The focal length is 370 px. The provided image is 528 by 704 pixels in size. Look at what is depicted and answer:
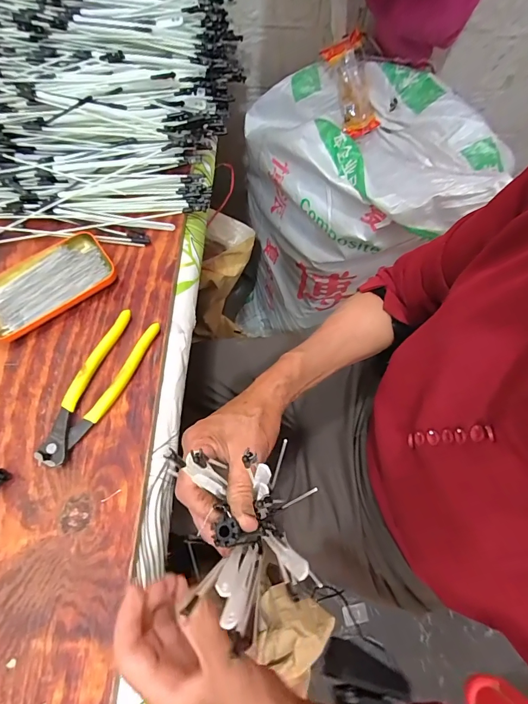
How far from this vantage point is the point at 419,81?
623 mm

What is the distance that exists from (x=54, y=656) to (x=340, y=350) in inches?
14.44

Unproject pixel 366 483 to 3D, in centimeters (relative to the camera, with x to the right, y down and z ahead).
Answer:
(13.4, 17.1, 48.6)

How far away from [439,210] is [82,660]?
2.128 ft

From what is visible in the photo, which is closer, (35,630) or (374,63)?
(35,630)

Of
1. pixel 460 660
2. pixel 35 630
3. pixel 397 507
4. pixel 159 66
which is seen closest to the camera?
pixel 35 630

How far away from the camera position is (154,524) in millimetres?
352

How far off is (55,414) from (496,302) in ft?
1.299

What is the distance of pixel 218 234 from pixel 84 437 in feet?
1.592

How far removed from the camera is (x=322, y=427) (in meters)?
0.540

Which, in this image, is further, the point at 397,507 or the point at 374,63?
the point at 374,63

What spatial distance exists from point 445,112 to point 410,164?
114 millimetres

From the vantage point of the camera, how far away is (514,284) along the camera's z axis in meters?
0.237

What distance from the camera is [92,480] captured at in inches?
13.83

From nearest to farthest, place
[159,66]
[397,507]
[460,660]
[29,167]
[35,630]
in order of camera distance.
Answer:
[35,630] < [397,507] < [29,167] < [159,66] < [460,660]

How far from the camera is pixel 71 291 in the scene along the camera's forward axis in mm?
414

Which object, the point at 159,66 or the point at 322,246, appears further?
the point at 322,246

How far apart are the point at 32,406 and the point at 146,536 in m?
0.174

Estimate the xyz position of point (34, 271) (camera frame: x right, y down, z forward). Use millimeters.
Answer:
(-259, -90, 420)

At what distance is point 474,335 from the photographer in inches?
10.34

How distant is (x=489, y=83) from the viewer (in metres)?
0.784

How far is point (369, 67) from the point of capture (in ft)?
2.084

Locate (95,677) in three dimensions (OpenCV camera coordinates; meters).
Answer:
(-0.135, 0.261, 0.298)
